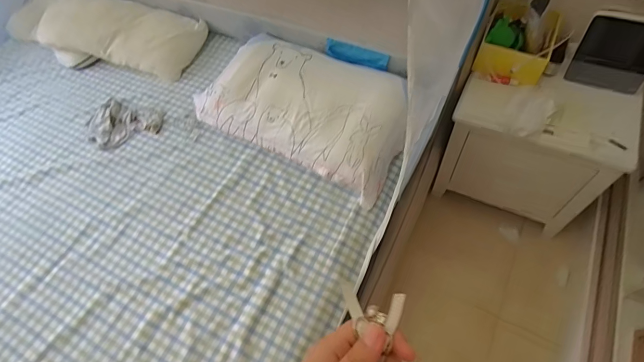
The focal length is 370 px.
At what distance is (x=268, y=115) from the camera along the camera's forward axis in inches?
41.28

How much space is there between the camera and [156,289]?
0.908 metres

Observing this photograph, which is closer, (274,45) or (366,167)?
(366,167)

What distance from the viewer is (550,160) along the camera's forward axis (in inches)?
52.43

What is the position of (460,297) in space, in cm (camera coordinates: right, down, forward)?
(53.2, 44.5, 141.6)

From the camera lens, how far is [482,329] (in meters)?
1.331

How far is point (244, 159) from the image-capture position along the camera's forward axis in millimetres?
1090

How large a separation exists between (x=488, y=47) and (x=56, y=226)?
4.335 feet

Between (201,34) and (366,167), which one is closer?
(366,167)

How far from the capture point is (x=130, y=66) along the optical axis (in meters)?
1.265

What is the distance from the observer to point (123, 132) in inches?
45.46

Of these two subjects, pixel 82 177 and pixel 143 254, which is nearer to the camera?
pixel 143 254

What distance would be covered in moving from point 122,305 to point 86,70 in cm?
87.5

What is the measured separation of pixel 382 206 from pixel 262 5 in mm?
813

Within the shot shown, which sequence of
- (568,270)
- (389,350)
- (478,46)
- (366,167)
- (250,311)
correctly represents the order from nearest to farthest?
(389,350), (250,311), (366,167), (478,46), (568,270)

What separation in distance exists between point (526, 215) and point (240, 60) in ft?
3.822

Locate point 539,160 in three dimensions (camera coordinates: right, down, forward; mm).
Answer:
(802, -75, 1362)

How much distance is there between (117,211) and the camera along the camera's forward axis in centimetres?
103.0

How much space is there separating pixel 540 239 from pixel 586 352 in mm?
388

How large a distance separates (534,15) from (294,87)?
68.3cm

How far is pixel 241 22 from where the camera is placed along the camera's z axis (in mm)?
1285

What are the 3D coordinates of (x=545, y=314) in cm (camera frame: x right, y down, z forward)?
(73.1, 43.6, 120.8)

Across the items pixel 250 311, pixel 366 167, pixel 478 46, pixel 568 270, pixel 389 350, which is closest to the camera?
pixel 389 350
